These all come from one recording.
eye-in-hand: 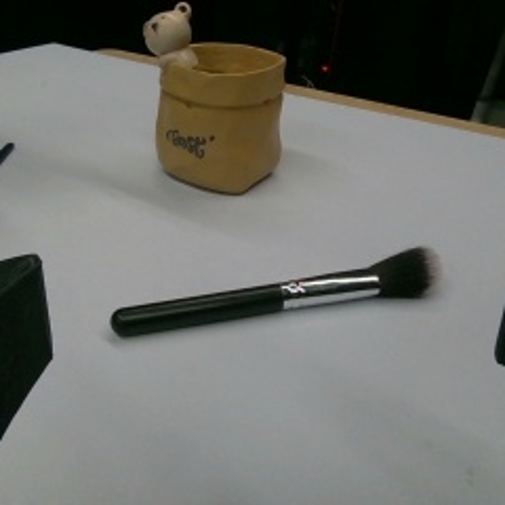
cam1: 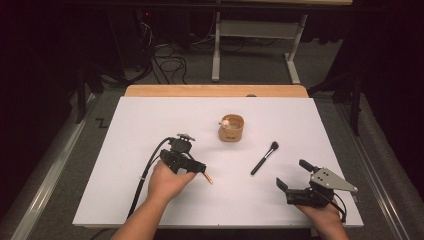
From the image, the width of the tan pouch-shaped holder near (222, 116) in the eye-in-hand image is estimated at 7.6 centimeters.
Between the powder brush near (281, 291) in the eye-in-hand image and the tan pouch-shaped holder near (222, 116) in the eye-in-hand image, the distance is 11.9 centimeters.
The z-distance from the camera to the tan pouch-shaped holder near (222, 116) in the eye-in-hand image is 26.6 centimeters.
